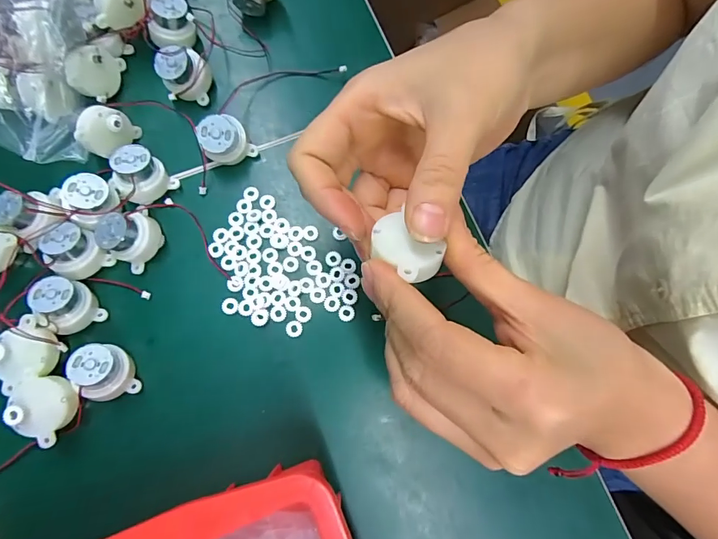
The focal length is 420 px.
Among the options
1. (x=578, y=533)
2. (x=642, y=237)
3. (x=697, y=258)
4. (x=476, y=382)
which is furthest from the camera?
(x=578, y=533)

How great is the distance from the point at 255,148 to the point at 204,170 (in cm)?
3.9

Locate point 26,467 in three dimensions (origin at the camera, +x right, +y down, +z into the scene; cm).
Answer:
(-19.8, 11.8, 24.8)

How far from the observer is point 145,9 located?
283 millimetres

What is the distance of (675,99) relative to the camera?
0.701ft

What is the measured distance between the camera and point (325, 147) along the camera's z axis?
0.184 m

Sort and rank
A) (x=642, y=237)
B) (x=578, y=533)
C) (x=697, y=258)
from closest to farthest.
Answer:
1. (x=697, y=258)
2. (x=642, y=237)
3. (x=578, y=533)

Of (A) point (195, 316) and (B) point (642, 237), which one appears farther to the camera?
(A) point (195, 316)

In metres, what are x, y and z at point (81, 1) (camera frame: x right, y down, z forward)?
(-0.191, -0.185, 0.287)

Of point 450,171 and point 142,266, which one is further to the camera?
point 142,266

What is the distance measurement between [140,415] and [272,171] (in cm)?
18.1

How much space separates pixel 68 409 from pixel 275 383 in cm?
11.6

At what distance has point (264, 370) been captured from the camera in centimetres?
26.9

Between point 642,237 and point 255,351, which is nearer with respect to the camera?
point 642,237

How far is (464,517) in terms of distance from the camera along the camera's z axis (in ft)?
0.840

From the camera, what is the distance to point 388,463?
26.1 cm

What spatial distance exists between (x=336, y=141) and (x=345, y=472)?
0.647 feet

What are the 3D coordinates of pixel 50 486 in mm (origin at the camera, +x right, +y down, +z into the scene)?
(-181, 128, 245)

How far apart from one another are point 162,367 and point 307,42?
0.875ft

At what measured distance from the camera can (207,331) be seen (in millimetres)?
270

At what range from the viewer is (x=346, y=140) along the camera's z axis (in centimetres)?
18.6

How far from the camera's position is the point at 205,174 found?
0.293m

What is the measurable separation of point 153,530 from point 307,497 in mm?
64
